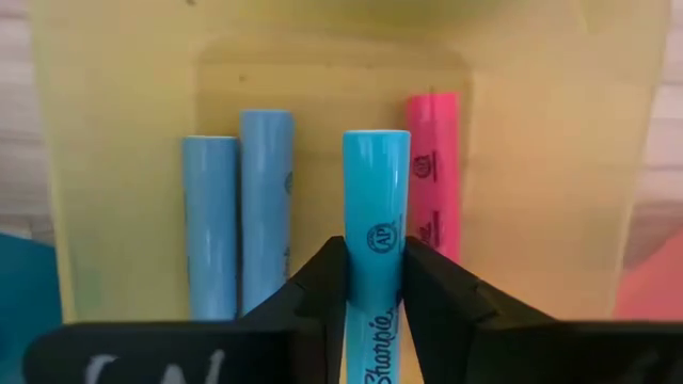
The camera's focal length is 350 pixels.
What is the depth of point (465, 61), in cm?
13.2
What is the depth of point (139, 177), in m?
0.125
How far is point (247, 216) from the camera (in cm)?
11.6
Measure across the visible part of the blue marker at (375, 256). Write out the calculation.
Real span ≈ 1.4 cm
Opposite edges: (350, 256), (401, 256)
Span in pixels = 401 − 350 = 51 px
